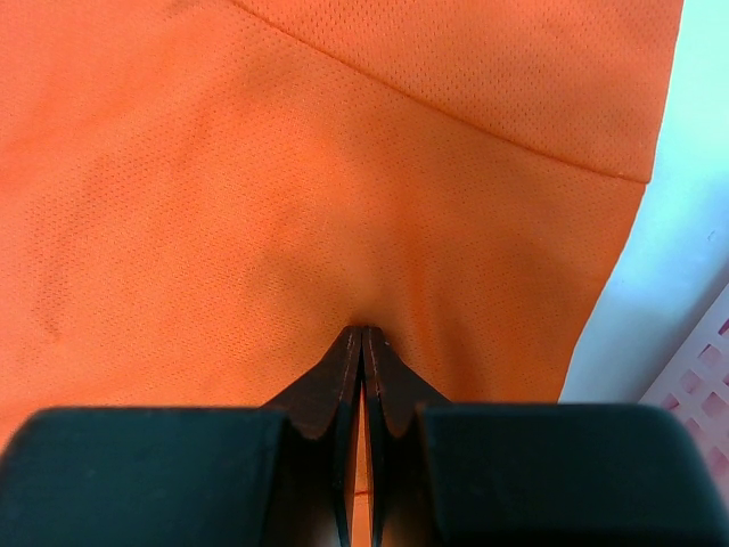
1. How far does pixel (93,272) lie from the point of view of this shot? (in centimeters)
Close to 13.1 cm.
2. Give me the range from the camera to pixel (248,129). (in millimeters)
About 120 mm from the camera.
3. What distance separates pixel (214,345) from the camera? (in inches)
Its depth is about 5.5 in.
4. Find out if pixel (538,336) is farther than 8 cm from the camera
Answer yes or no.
Yes.
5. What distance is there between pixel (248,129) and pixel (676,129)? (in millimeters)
About 127 mm apart.
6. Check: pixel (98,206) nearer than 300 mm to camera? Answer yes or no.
Yes.
